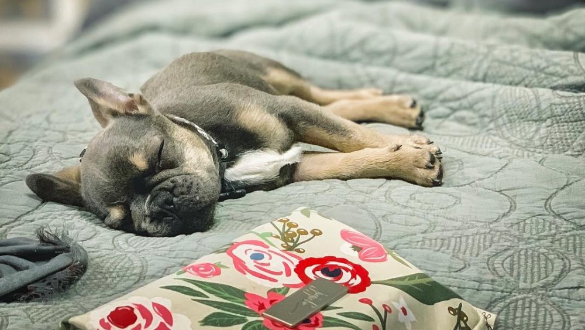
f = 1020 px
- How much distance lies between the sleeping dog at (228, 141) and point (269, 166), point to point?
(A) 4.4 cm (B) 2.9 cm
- A
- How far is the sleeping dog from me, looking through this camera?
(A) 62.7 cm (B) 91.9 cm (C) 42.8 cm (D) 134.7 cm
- B
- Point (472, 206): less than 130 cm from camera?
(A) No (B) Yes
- B
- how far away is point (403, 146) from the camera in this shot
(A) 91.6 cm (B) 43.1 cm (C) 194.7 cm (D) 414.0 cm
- A
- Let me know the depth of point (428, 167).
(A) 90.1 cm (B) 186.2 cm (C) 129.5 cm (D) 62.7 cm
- A
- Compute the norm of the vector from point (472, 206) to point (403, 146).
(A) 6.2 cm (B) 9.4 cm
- B
